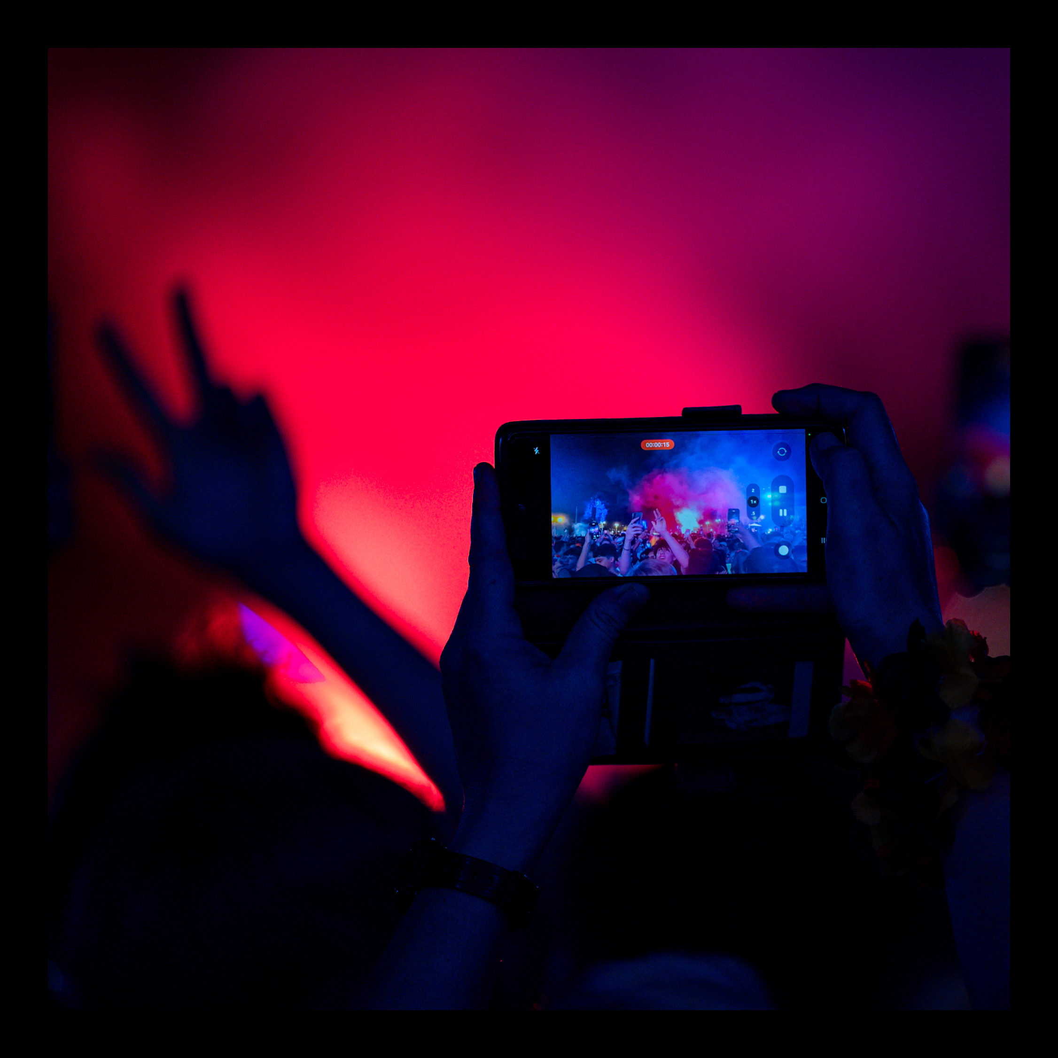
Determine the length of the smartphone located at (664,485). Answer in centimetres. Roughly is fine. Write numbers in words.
Sixteen centimetres
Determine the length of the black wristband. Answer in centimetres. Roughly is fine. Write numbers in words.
Six centimetres
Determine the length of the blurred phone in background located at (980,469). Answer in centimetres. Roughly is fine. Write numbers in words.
Fifteen centimetres
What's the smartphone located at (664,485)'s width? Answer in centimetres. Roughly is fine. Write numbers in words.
Eight centimetres
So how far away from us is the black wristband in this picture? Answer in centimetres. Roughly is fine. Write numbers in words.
Twenty-eight centimetres
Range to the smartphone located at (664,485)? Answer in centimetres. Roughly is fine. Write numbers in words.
Thirty-three centimetres
